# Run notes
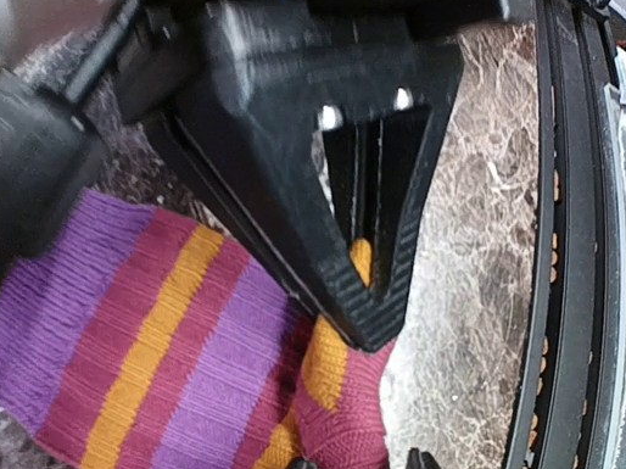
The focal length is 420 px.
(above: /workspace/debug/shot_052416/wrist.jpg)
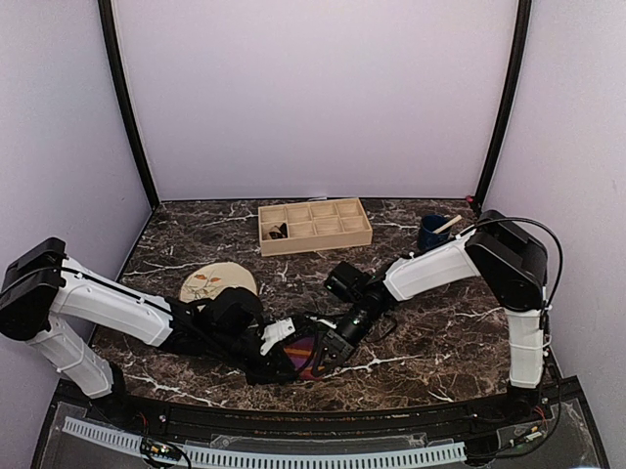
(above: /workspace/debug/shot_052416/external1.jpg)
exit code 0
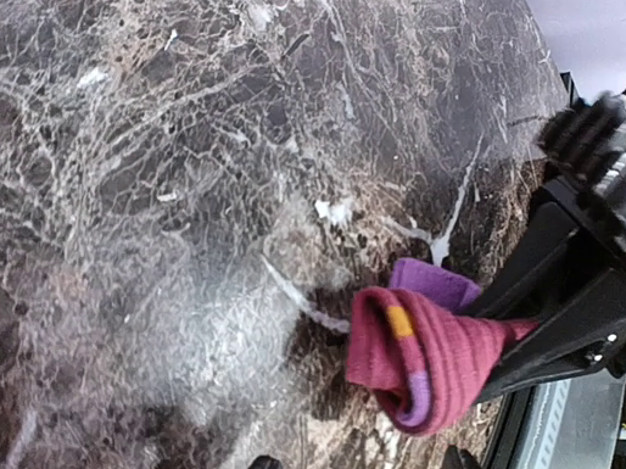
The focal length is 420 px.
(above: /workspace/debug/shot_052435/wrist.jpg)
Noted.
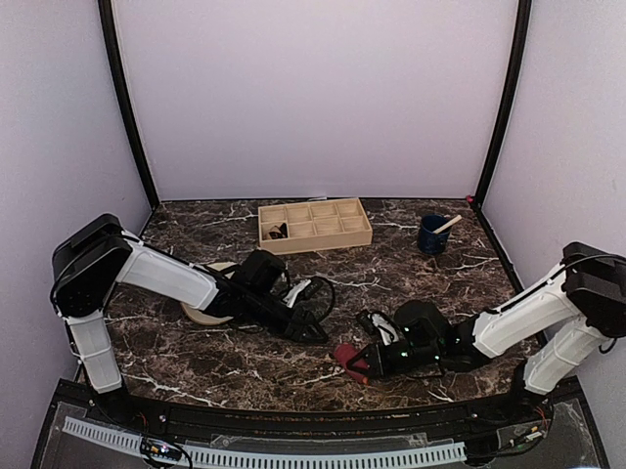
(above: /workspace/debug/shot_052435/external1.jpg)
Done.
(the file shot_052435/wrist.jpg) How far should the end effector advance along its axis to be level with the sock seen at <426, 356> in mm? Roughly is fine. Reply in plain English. The forward distance from the fingertips along the gripper's pointing direction to the sock seen at <426, 356> is 38 millimeters.
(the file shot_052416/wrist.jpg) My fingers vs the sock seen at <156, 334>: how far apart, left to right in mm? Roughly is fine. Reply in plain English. The lateral offset of the sock seen at <156, 334> from the gripper fingertips is 60 millimeters to the left.
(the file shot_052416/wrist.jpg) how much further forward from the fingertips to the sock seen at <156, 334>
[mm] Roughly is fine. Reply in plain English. Moving straight along its axis, the tool tip reaches the level of the sock seen at <156, 334> after 31 millimeters.
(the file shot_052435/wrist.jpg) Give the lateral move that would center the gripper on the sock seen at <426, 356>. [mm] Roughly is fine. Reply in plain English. The sideways correction needed to align the end effector with the sock seen at <426, 356> is 20 millimeters to the right.
